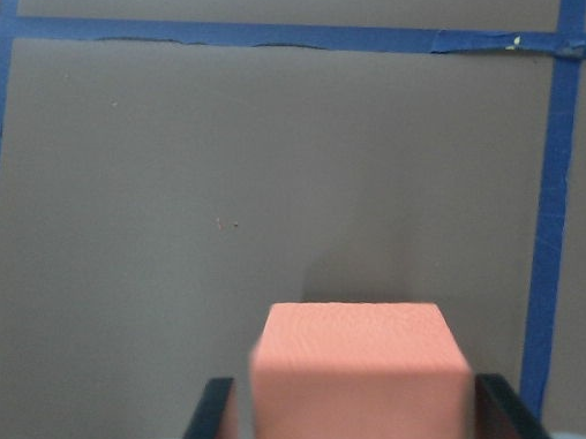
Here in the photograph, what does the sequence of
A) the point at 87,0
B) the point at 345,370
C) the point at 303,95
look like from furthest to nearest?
1. the point at 87,0
2. the point at 303,95
3. the point at 345,370

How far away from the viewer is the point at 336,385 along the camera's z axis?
160 millimetres

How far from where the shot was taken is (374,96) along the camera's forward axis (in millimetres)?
211

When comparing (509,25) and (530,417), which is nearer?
(530,417)

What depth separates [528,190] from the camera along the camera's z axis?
198 millimetres

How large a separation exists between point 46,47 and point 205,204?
10.4cm

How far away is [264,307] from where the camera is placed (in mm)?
219

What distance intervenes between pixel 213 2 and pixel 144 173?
0.078 m

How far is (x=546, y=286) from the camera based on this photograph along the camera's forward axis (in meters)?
0.196

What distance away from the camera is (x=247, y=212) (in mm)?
221

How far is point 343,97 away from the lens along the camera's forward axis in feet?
0.701

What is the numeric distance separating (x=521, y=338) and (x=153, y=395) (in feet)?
0.492

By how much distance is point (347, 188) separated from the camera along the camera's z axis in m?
0.213

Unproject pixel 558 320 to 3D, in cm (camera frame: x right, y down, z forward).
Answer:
(9.8, 3.8, 19.5)

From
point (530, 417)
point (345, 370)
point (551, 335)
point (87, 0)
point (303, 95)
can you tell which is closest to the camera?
point (530, 417)

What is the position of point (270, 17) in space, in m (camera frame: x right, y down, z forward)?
(-0.009, -0.084, 0.221)

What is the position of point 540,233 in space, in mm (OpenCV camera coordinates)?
(92, 5, 197)

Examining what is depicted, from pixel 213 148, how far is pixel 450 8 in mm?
110

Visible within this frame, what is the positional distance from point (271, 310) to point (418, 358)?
6.2cm

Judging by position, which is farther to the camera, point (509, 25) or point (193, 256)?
point (193, 256)

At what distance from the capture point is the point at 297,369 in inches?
6.33

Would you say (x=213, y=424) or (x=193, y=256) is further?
(x=193, y=256)

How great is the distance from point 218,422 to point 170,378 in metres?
0.105
